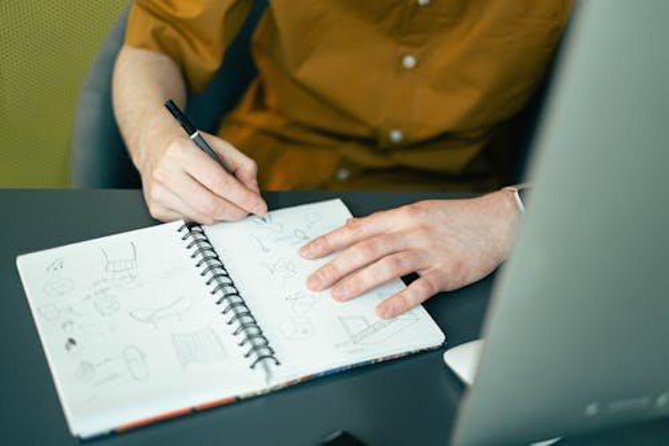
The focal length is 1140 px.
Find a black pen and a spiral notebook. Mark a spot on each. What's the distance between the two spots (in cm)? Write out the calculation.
Black pen: at (194, 133), depth ≈ 99.6 cm
Spiral notebook: at (202, 316), depth ≈ 85.8 cm
Offset in the image plane ≈ 15.1 cm
Depth offset = 99.6 − 85.8 = 13.8 cm
Straight-line distance = √(offset in the image plane² + depth offset²) = √(15.1² + 13.8²) = 20.5 cm
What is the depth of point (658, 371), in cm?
70.5
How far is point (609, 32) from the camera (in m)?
0.59
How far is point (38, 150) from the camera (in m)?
1.30
